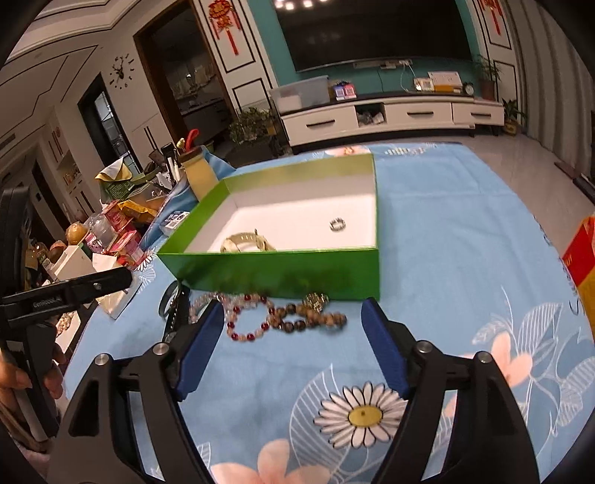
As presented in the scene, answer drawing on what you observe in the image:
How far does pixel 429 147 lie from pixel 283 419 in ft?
1.890

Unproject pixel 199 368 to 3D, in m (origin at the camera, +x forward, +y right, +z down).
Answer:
(0.079, -0.039, 0.052)

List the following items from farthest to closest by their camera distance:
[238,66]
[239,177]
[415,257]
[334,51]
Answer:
[238,66] > [334,51] > [239,177] > [415,257]

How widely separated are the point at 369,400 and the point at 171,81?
4498mm

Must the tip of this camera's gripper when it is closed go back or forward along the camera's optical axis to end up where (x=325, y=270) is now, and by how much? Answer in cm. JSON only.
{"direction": "forward", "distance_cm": 6.8}

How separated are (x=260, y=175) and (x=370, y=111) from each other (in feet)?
5.573

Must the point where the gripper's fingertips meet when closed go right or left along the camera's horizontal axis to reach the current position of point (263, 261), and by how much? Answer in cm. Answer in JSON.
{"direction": "left", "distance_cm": 2.9}

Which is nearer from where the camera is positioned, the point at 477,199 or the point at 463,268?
the point at 463,268

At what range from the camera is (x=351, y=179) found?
342 millimetres

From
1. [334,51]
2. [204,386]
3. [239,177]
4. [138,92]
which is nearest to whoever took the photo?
[204,386]

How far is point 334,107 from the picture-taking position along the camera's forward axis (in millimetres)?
1534

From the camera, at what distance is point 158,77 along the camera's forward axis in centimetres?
179.9

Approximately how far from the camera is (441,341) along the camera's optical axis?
157 mm

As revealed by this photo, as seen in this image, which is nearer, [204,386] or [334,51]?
[204,386]

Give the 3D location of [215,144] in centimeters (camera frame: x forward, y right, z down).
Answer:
(317.0, -121.6, -151.6)

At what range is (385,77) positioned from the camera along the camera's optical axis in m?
1.508

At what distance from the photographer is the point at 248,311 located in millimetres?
250

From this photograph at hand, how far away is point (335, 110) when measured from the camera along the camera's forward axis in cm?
155.3

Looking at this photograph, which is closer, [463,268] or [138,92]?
[463,268]

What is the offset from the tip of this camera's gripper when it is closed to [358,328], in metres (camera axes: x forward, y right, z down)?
(0.068, 0.059, 0.044)

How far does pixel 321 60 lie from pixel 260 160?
1043 mm

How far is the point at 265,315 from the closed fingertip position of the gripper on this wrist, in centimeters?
12.2

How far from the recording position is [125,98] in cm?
186.4

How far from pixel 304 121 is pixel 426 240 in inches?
67.39

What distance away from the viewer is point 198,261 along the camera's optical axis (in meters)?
0.244

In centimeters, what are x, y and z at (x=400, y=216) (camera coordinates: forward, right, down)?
(29.4, 14.8, -3.5)

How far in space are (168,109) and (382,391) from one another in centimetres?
298.3
